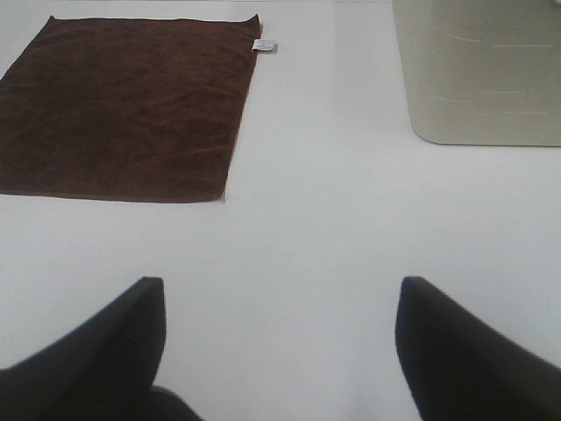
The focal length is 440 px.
Forward distance along the approach axis, fingertips to the beige bin @ (482, 70)?

11.5in

Would a move to the left bring the gripper in line with the beige bin @ (482, 70)? True or false?

false

